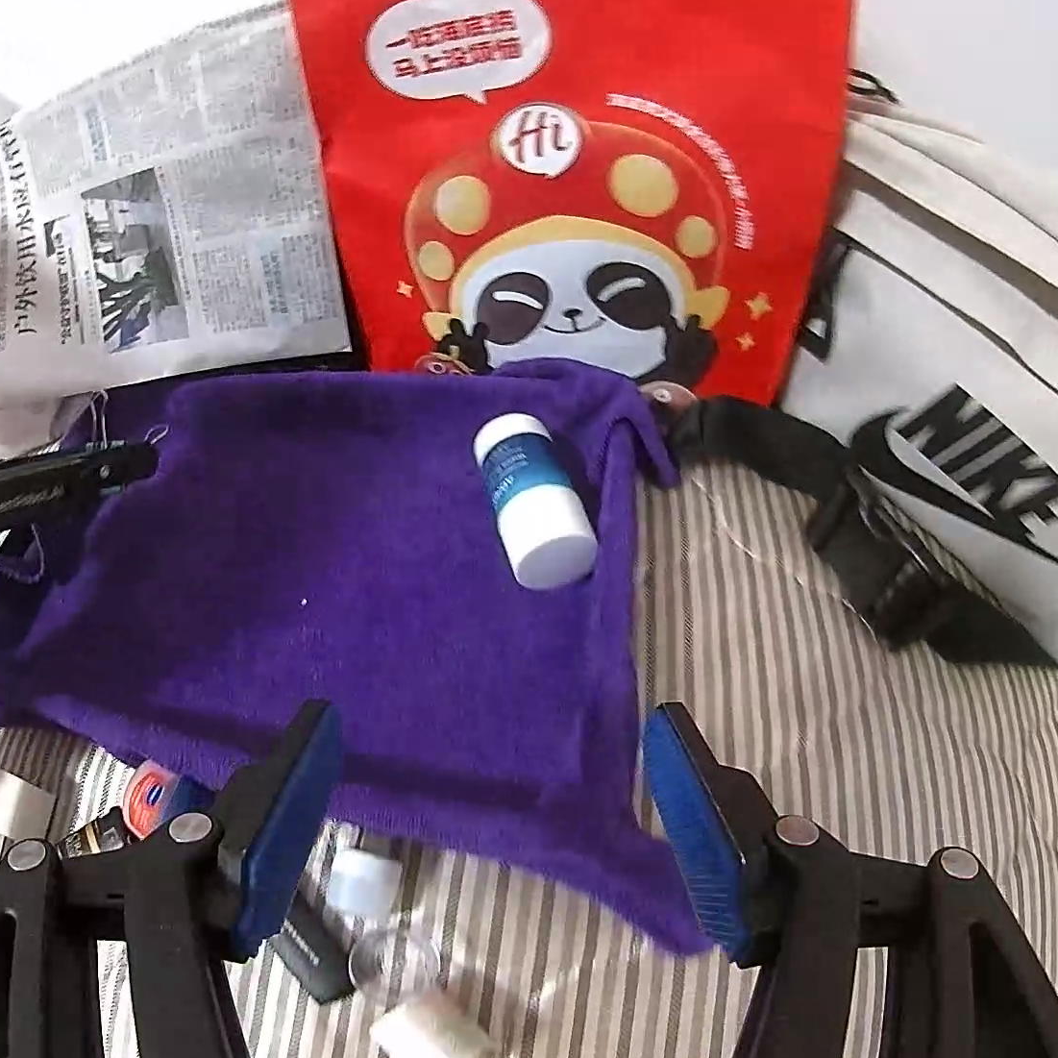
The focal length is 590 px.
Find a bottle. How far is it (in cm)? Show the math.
Pixel: (532, 504)
Edges: (493, 516), (572, 486)
Size in pixels = √((572 − 493)² + (516 − 486)²) = 85 px
Real size ≈ 3.4 cm
Distance from the camera = focal length × real size ÷ size in pixels = 590 × 3.4 ÷ 85 = 23.6 cm
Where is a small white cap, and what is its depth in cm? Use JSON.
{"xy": [362, 878], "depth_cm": 16.7}
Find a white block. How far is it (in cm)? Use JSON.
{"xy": [434, 1042], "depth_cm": 13.0}
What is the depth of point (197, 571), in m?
0.267
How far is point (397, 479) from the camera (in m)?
0.291
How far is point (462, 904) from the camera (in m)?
0.179
